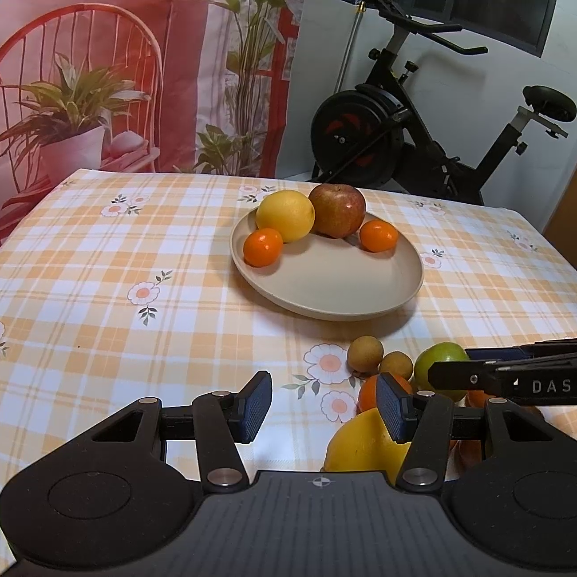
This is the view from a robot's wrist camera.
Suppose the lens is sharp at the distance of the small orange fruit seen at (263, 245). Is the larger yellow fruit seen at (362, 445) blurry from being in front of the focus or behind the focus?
in front of the focus
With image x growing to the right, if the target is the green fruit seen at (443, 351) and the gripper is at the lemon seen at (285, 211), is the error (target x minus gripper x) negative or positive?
positive
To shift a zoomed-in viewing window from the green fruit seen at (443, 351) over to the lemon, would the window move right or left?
left
